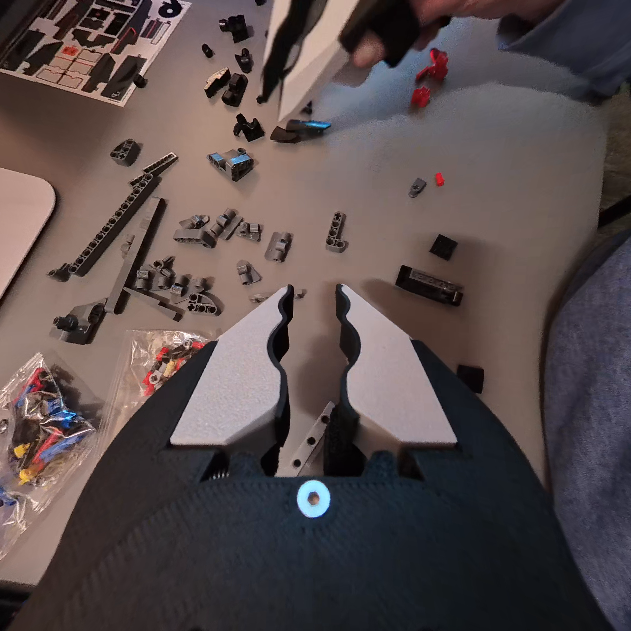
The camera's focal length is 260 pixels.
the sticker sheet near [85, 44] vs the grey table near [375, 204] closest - the grey table
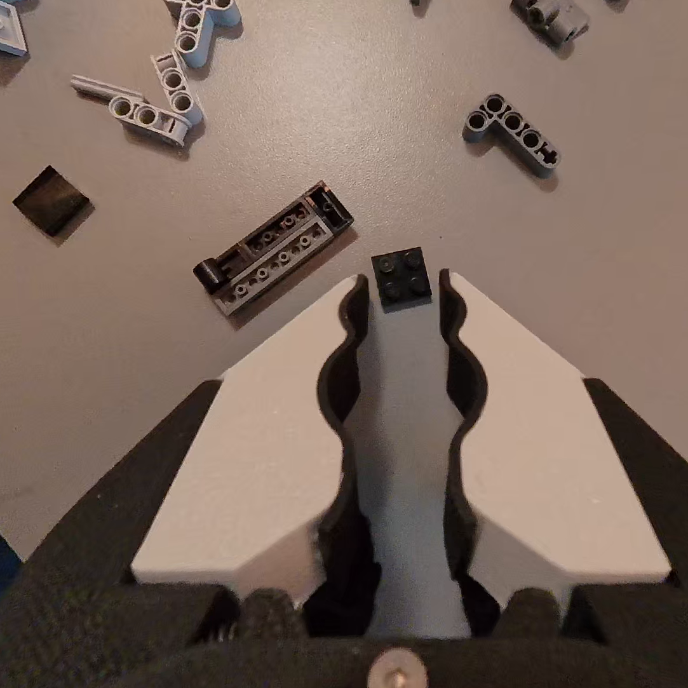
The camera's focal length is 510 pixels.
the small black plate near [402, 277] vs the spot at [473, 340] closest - the spot at [473, 340]
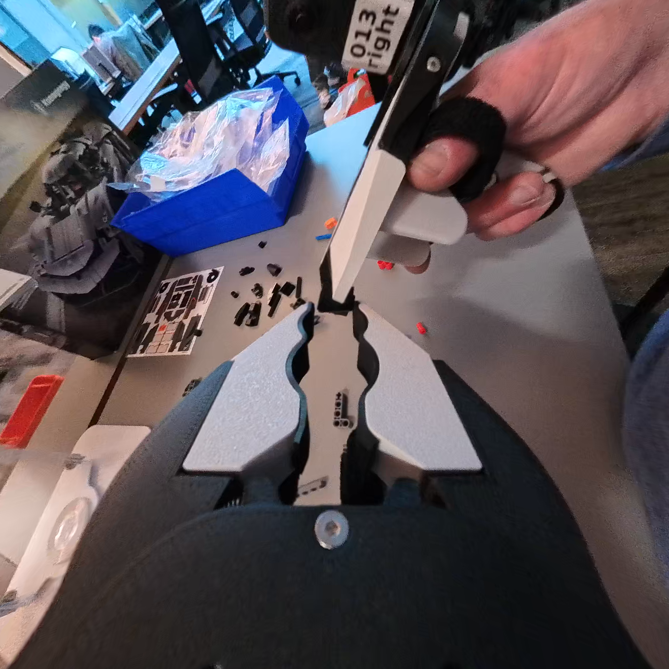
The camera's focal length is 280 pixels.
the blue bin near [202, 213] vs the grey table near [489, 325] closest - the grey table
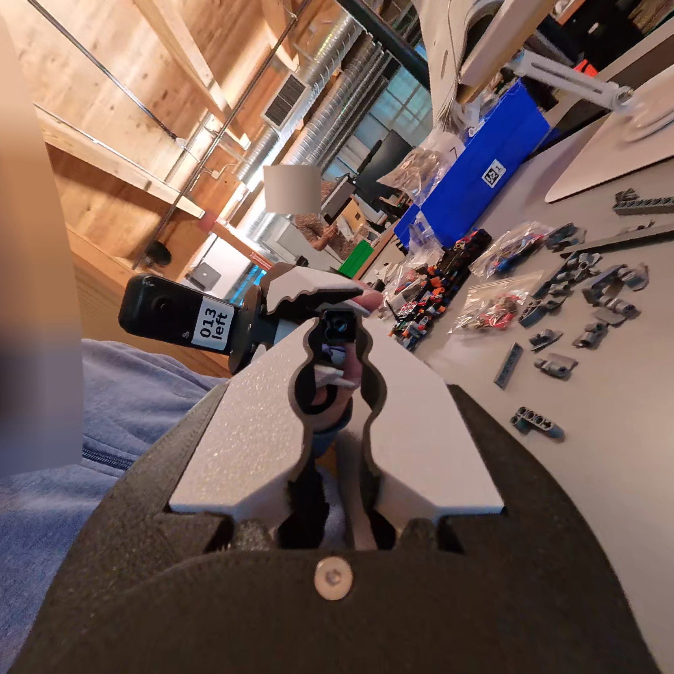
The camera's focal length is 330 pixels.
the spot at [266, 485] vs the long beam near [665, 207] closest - the spot at [266, 485]
